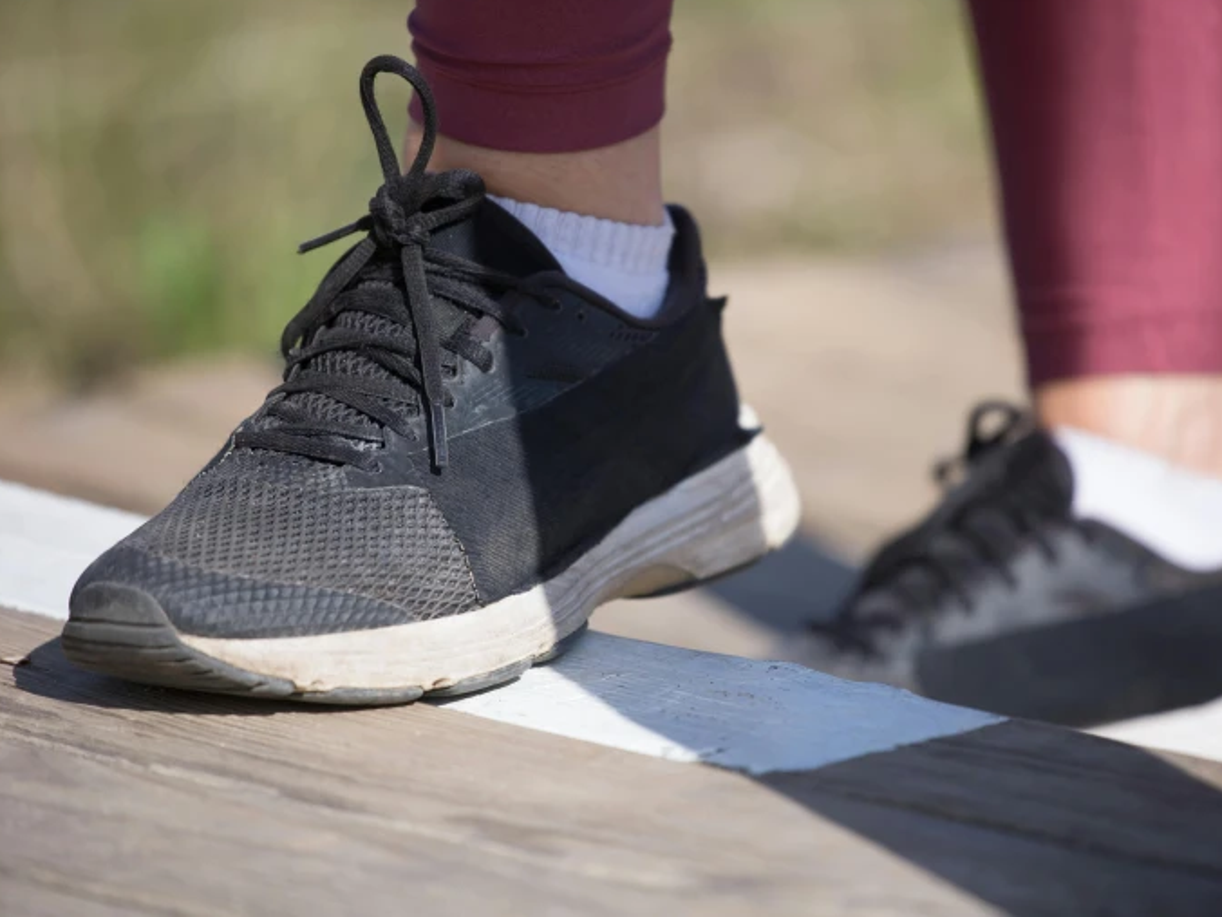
How far is it from the black sneaker at <443, 469> over to the white ankle sock at <1165, 501>? Answer in a sentence.
Answer: The actual distance between the black sneaker at <443, 469> and the white ankle sock at <1165, 501> is close to 355 millimetres.
Depth to the white ankle sock at <1165, 501>, please. Answer in a sentence.
Answer: From the viewpoint of this photo, the white ankle sock at <1165, 501> is 991 millimetres away.
Report the depth value at the spot at <1199, 462>. Answer in a sentence.
Answer: The camera is separated from the spot at <1199, 462> by 1005 millimetres.
The black sneaker at <443, 469> — depth? Answer in a sentence.
Answer: The photo places the black sneaker at <443, 469> at a depth of 752 millimetres.
